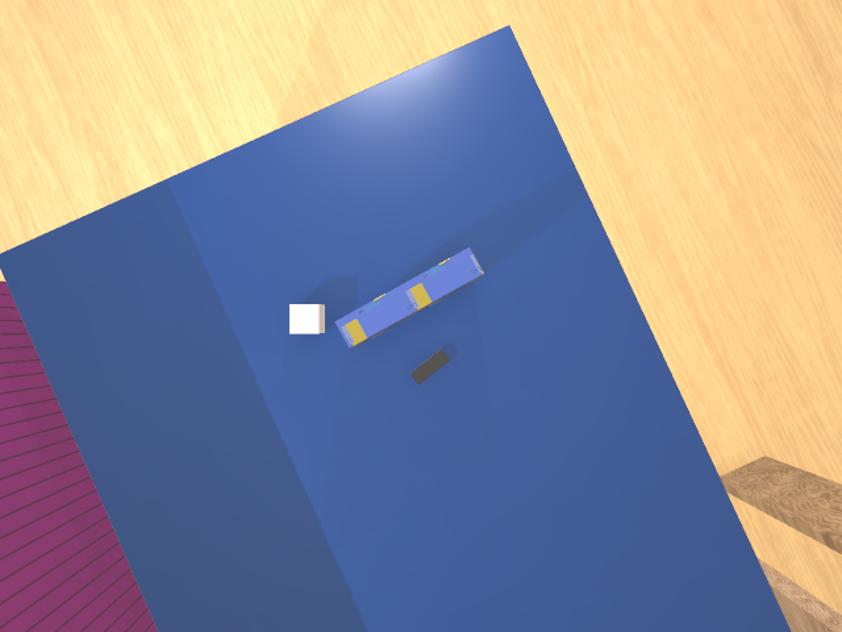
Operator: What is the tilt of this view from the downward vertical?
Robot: About 1°.
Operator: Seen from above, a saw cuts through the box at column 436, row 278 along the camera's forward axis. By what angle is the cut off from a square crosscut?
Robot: About 29°.
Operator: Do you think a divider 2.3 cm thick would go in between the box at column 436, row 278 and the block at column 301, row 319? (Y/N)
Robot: Y.
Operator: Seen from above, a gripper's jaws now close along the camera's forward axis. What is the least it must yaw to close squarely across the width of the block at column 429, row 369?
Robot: About 38°.
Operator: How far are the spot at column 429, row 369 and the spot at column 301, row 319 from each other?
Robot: About 20.8 cm.
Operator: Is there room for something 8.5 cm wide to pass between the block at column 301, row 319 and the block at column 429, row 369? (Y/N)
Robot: Y.
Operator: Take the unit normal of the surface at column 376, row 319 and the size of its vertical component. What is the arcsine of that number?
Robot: About 90°.
